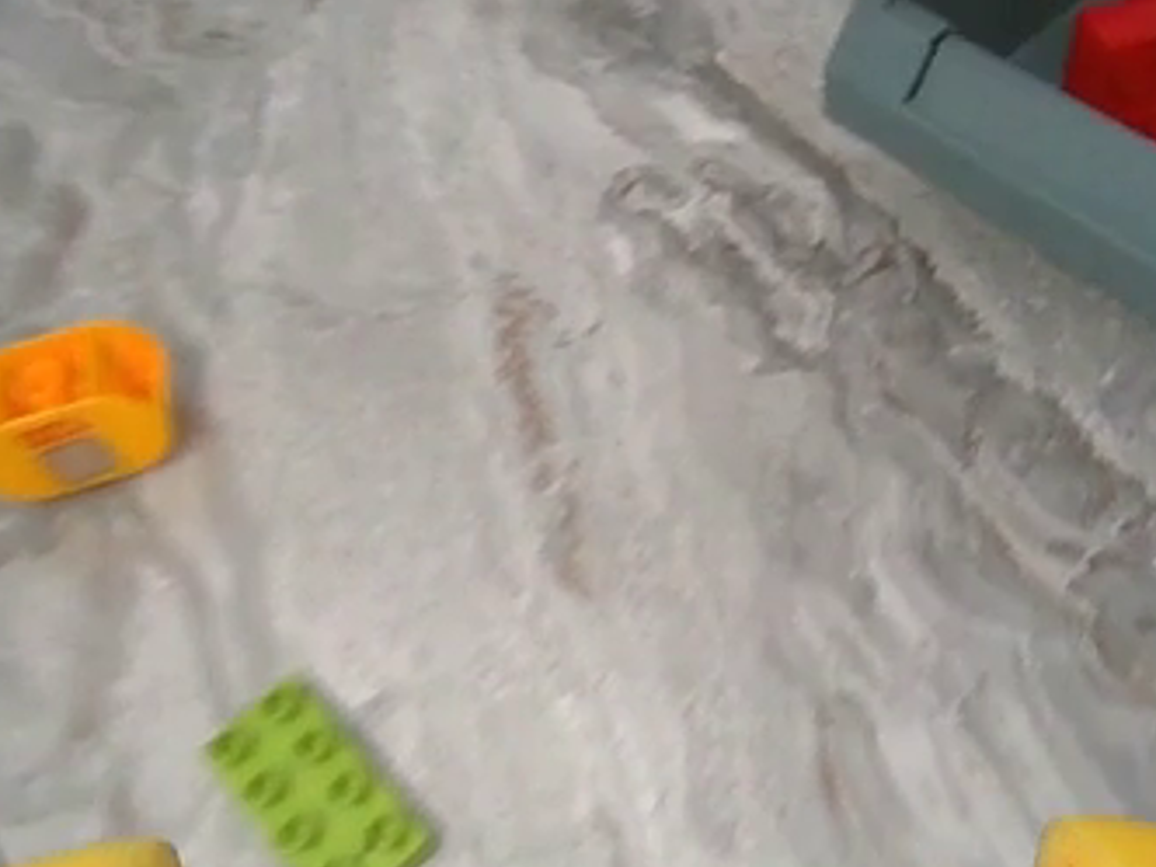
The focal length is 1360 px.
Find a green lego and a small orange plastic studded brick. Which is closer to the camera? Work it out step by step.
Green lego: pixel (346, 830), depth ≈ 34.2 cm
Small orange plastic studded brick: pixel (67, 402), depth ≈ 40.2 cm
Depths: 34.2 < 40.2
Answer: green lego
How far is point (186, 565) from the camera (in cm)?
40.8
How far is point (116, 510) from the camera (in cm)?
42.4
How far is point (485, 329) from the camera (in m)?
0.442
